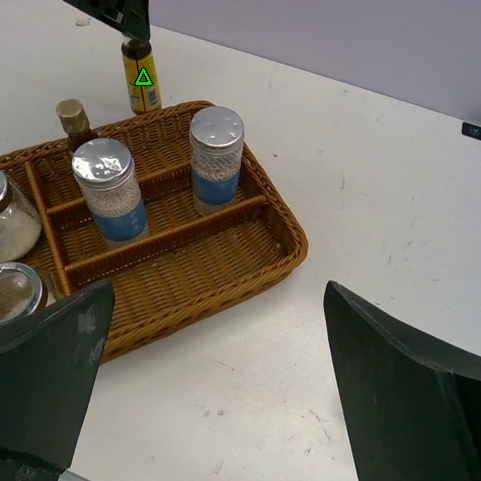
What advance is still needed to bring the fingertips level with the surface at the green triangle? About 409 mm.
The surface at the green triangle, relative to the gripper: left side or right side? Left.
